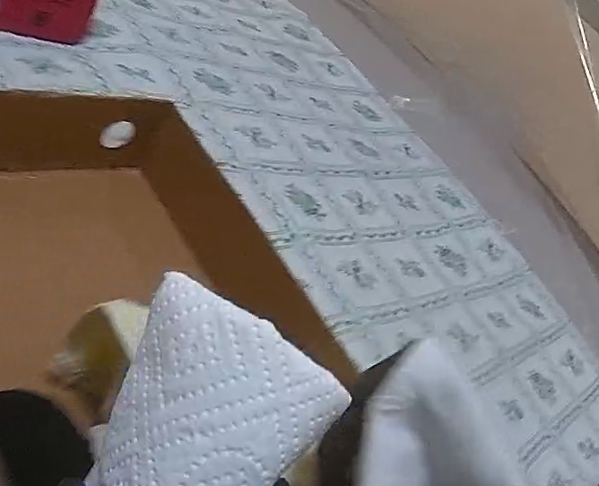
So how far away from us is the point at (112, 325) in this picture? [centimetres] Return JSON. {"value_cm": 28.7}
What's the camera's distance to the point at (342, 49)? [centimetres] Return JSON. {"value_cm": 105.9}
Check whether the distance from the camera to the point at (183, 418) is below 8 cm. Return JSON. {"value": false}
The point at (254, 182) — depth? [centimetres] Return JSON. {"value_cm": 58.7}
Which one's nearer, the point at (245, 233) or the point at (231, 468)? Return JSON. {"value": "point at (231, 468)"}
Can you tell if the point at (194, 84) is more than 100 cm away from the camera? Return JSON. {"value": false}
